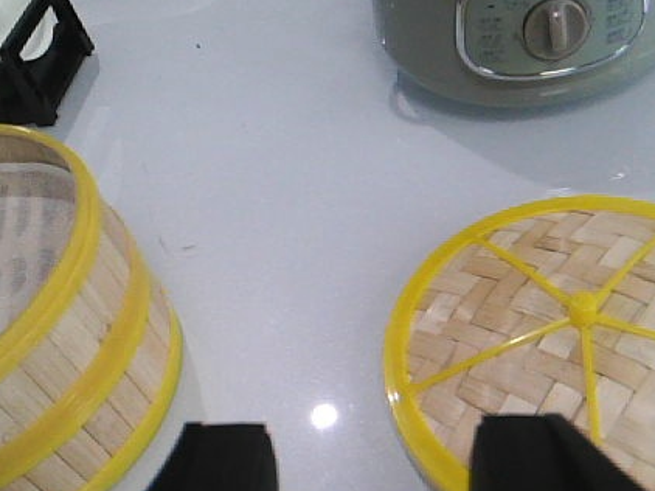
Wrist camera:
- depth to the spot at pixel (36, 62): 27 inches.
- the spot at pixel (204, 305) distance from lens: 20 inches.
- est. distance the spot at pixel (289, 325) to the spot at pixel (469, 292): 5 inches.
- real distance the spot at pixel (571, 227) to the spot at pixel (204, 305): 10 inches.
